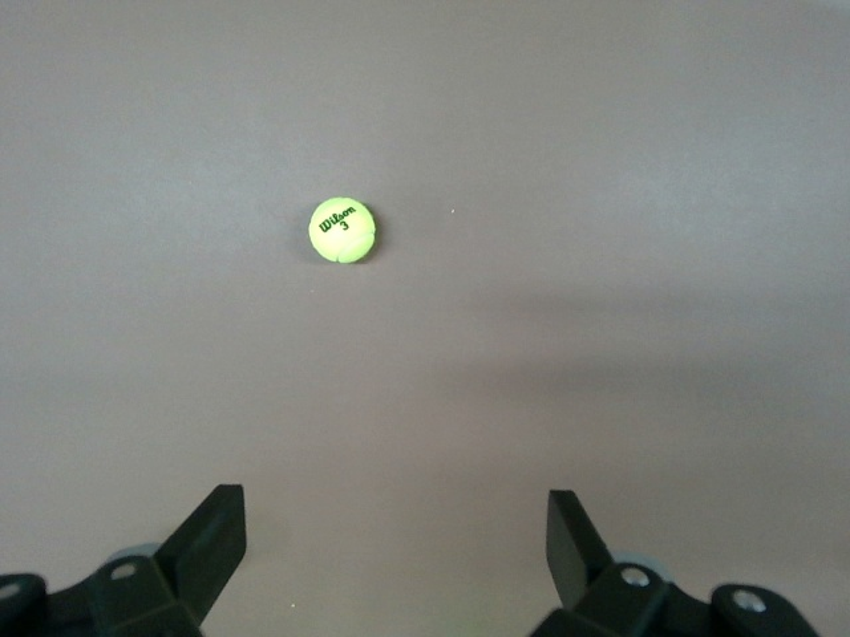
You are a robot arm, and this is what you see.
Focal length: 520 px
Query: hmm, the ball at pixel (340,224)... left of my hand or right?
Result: left
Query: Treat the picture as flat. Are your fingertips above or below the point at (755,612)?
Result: above
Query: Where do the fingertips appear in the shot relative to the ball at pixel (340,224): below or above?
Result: below
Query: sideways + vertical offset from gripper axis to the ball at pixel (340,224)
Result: 8.0 centimeters left, 13.1 centimeters up
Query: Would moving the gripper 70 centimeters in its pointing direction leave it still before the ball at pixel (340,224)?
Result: no
